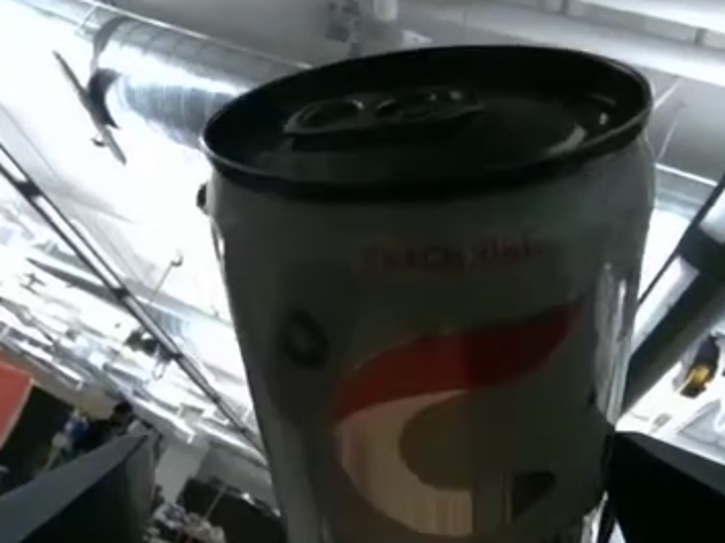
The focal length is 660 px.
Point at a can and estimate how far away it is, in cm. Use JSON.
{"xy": [431, 184], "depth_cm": 7.2}
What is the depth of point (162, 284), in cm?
522.2
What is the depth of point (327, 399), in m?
0.086
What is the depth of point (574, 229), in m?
0.076
